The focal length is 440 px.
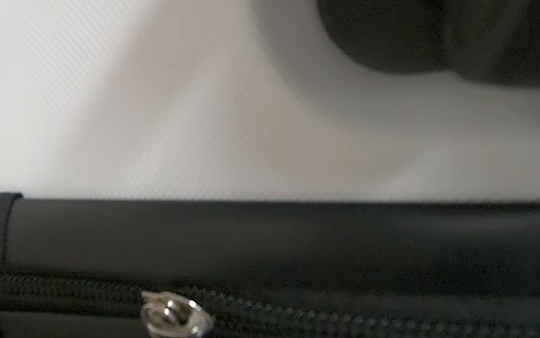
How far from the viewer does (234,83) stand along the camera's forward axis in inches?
3.25

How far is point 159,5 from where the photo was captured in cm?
8.1

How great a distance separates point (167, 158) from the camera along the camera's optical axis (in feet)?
0.289

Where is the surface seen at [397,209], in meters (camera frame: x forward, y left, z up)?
(0.084, -0.021, -0.006)

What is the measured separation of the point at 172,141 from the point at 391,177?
0.041 metres

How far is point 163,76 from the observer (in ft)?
0.277

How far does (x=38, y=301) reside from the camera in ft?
0.329

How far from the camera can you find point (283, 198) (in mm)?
87

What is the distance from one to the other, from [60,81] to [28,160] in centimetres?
2.0

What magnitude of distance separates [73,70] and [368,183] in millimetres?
63

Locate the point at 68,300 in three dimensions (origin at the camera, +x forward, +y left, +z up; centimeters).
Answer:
(9.9, 4.8, -2.9)

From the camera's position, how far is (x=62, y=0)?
0.084m

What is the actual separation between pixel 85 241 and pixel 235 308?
0.119ft

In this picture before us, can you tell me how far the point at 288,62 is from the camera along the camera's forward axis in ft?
0.264

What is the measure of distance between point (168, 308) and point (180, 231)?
0.016m

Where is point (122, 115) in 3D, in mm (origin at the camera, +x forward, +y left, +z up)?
(88, 32, 11)

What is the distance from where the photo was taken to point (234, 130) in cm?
8.5

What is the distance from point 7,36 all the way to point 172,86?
1.62 inches
